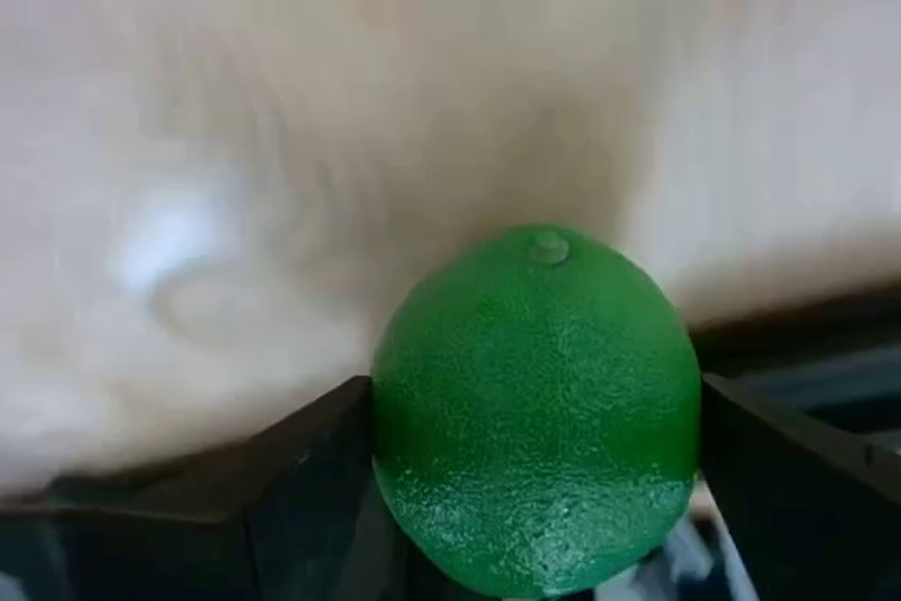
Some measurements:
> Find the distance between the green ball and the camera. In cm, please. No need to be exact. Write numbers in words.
Eight centimetres
